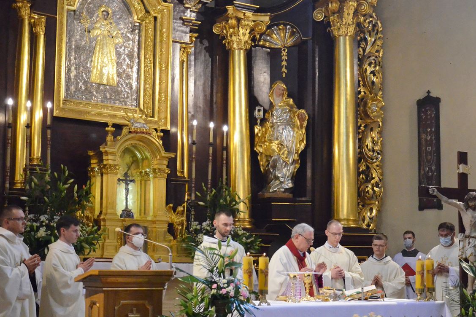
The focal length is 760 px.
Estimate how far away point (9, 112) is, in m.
9.484
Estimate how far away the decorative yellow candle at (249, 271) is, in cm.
596.9
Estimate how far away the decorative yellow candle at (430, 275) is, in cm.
695.3
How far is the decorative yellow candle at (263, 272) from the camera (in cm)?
598.8
